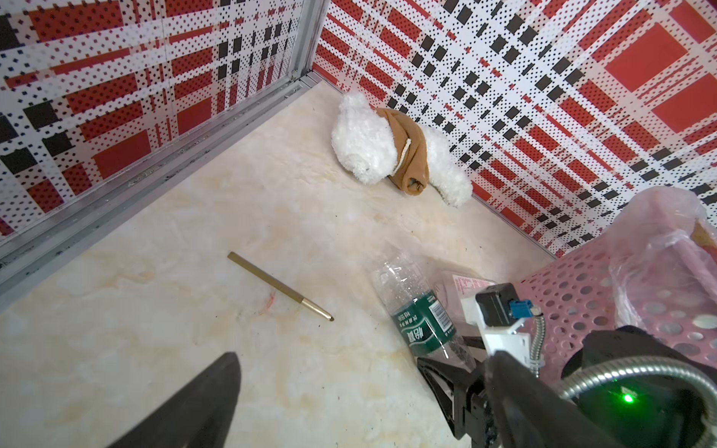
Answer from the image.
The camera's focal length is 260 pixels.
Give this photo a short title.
Robot gripper in a plaid-walled workspace
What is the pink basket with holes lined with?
A translucent plastic bag
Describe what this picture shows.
A wrist camera looks down at a pale marbled surface with a gold pen, a clear bottle with a green label and a fluffy white plush toy with a brown band, beside a pink basket and red, black and white plaid walls.
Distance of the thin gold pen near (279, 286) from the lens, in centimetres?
About 30.9 cm.
